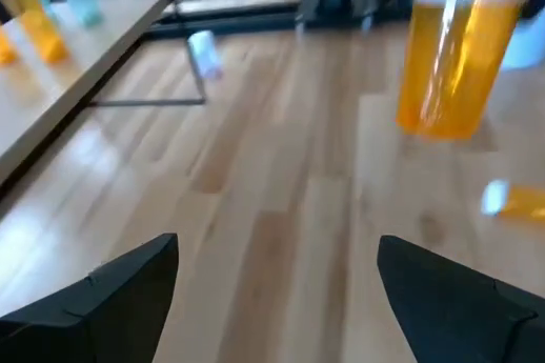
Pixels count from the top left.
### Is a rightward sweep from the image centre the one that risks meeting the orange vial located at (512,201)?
yes

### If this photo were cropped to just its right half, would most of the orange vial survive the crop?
yes

